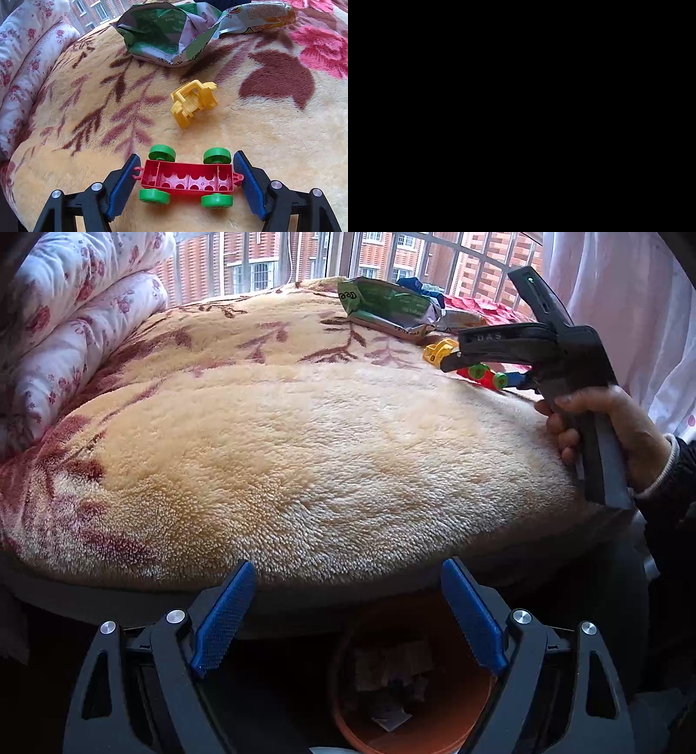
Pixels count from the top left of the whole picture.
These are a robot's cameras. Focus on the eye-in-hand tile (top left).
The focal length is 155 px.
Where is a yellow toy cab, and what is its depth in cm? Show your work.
Location: (193, 102)
Endpoints: (173, 114), (215, 84)
Span in the image = sqrt((215 - 173)**2 + (114 - 84)**2) = 52 px
Actual span ~ 4.6 cm
Distance = focal length * actual span / span in the image = 155 * 4.6 / 52 = 13.7 cm
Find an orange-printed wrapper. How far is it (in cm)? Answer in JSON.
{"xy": [261, 17], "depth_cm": 16.9}
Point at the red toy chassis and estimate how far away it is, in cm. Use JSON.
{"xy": [188, 179], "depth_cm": 9.5}
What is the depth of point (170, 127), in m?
0.154
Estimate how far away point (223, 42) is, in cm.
19.7
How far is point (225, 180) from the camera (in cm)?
9.2
